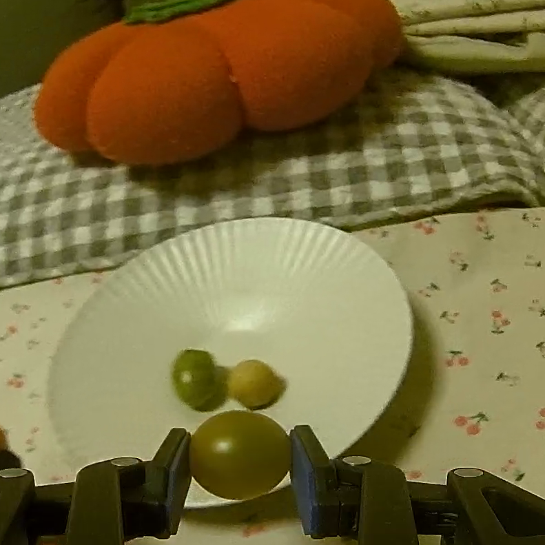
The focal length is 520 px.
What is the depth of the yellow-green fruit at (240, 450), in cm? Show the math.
True size ≈ 2.4 cm
Endpoints: (240, 410), (240, 499)
Size in pixels = 499 − 410 = 89 px
Distance from the camera = focal length × true size / size in pixels = 520 × 2.4 / 89 = 14.0 cm
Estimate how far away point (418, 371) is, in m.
0.281
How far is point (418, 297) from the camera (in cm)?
32.3
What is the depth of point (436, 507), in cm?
8.4
